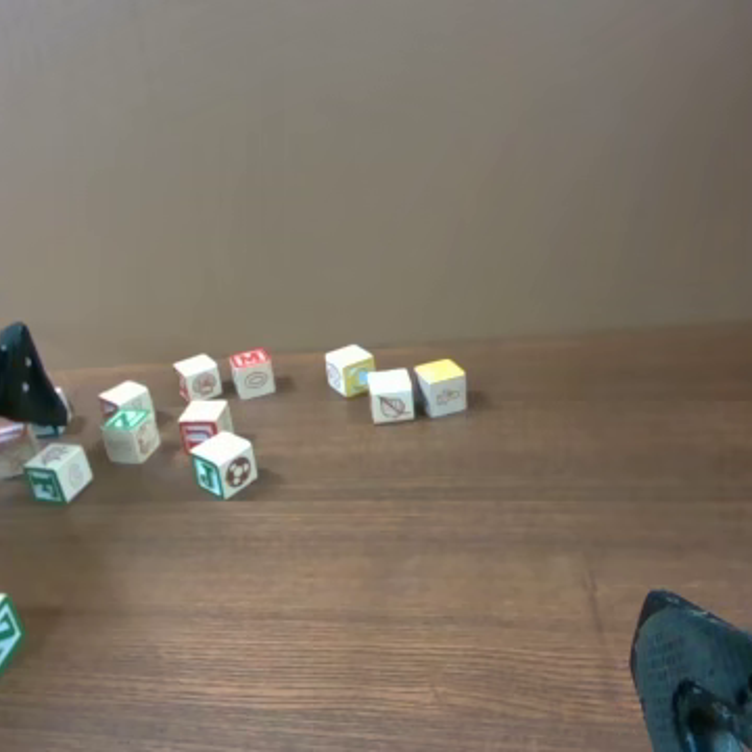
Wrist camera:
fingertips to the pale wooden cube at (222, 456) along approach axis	0.308 meters
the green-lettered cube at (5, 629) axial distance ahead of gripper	0.182 meters
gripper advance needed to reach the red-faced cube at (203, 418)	0.359 meters
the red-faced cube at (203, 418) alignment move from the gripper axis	0.077 meters to the left; 0.161 meters down
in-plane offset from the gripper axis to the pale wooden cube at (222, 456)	0.057 meters to the left; 0.161 meters down
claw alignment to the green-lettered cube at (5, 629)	0.153 meters to the left; 0.186 meters down
